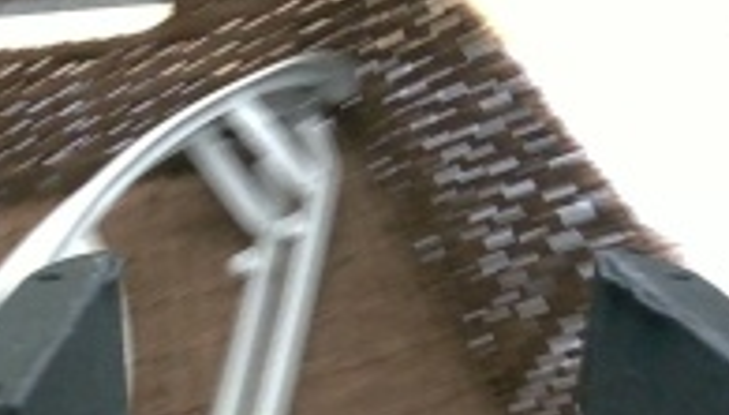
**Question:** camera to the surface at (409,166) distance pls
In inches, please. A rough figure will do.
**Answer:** 13

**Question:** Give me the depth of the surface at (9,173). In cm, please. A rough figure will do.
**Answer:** 34

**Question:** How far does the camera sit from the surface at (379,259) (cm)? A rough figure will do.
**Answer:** 35

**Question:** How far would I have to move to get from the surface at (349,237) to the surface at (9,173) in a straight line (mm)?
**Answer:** 150

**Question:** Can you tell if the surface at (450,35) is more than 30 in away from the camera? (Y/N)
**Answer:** N.

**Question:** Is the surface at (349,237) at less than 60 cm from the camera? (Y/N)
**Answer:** Y.

